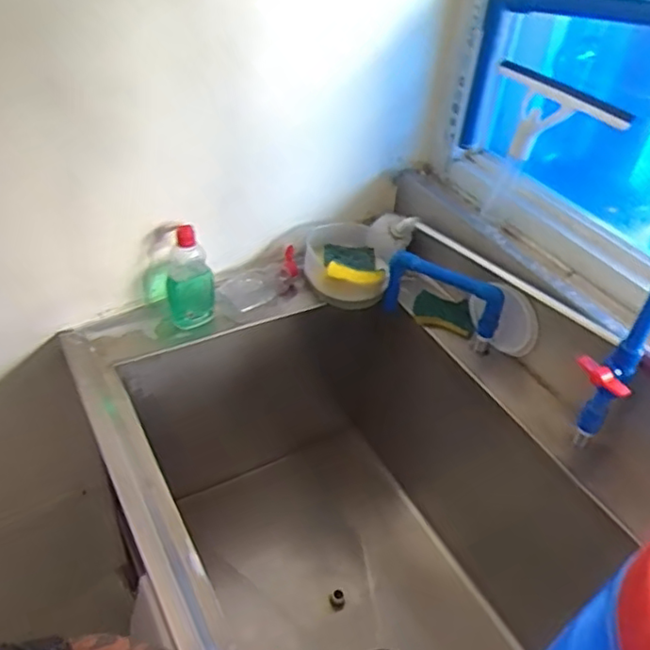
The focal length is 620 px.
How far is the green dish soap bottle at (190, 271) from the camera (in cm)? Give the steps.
Endpoints: (189, 224), (189, 330)
Real size ≈ 15.7 cm
Size in the image = 330 - 224 = 106 px
Distance = focal length · real size / size in the image = 620 · 15.7 / 106 = 91.8 cm
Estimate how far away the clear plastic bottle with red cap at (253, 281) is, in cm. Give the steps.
Endpoints: (222, 307), (297, 265)
Real size ≈ 14.2 cm
Size in the image = √((297 - 222)² + (307 - 265)²) = 86 px
Distance = focal length · real size / size in the image = 620 · 14.2 / 86 = 102.4 cm
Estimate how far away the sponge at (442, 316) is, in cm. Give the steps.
Endpoints: (412, 308), (472, 324)
Real size ≈ 10.3 cm
Size in the image = √((472 - 412)² + (324 - 308)²) = 62 px
Distance = focal length · real size / size in the image = 620 · 10.3 / 62 = 103.0 cm
